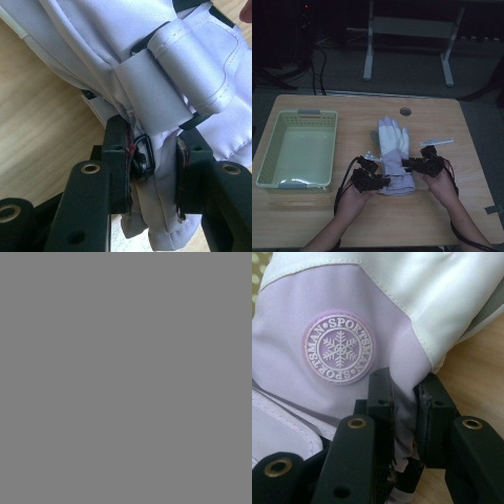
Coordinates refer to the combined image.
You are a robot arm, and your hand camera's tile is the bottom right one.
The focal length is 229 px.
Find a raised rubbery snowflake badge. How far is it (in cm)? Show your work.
Pixel: (337, 348)
Endpoints: (314, 323), (365, 374)
Apparent size = sqrt((365 - 314)^2 + (374 - 323)^2) = 72 px
True size ≈ 2.9 cm
Depth = focal length * true size / apparent size = 229 * 2.9 / 72 = 9.2 cm
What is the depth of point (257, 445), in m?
0.089
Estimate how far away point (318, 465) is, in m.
0.065
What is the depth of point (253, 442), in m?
0.090
